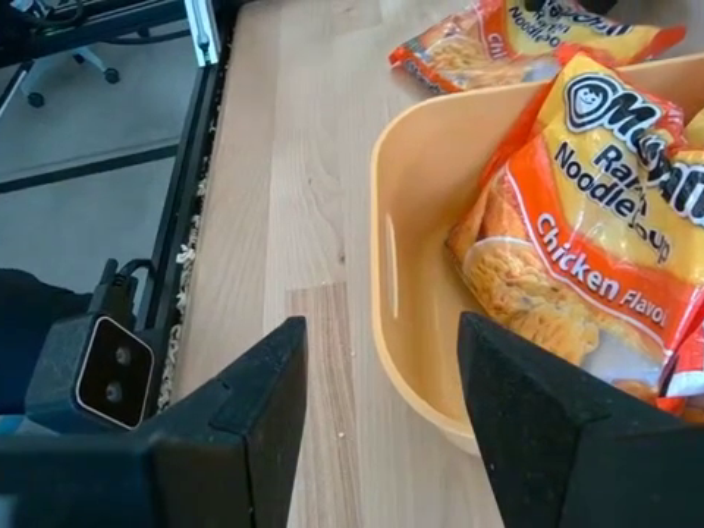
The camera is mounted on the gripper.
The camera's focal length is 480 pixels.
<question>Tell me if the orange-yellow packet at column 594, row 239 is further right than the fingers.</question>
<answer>Yes.</answer>
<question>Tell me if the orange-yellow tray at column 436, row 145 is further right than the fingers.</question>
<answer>Yes.</answer>
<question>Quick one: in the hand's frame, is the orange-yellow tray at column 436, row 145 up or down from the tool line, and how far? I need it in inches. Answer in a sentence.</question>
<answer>The up/down move of the end effector in its own frame that lines it up with the orange-yellow tray at column 436, row 145 is 1.1in up.</answer>
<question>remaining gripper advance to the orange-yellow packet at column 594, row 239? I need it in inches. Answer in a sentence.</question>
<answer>Depth-wise, along the approach, the orange-yellow packet at column 594, row 239 lies in front of the fingers by 2.6in.</answer>
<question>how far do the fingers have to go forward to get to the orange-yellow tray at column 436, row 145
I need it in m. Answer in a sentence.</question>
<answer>Counting only the direction the gripper points, the orange-yellow tray at column 436, row 145 is ahead of the jaw tips by 0.128m.</answer>
